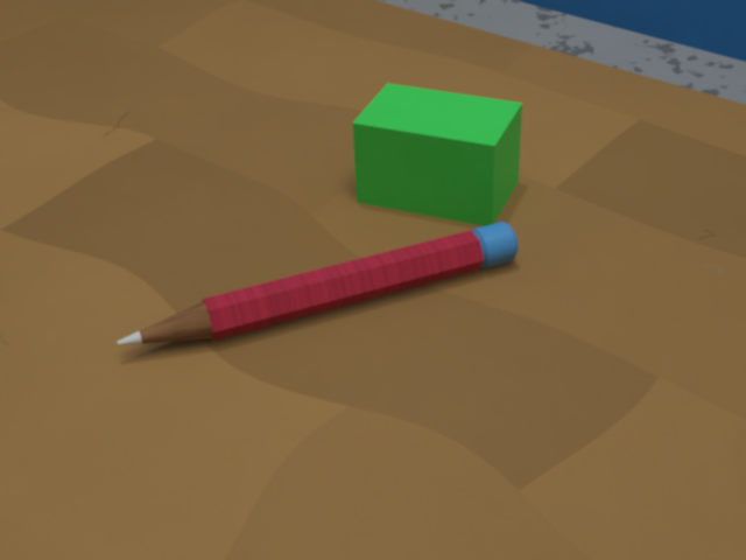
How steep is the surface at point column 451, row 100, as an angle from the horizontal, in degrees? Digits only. 0
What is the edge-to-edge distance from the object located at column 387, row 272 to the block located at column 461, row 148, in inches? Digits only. 0.3
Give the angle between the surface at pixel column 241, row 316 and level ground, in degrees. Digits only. 60
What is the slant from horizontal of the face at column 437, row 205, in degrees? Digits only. 90
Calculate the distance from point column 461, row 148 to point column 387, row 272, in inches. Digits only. 1.4
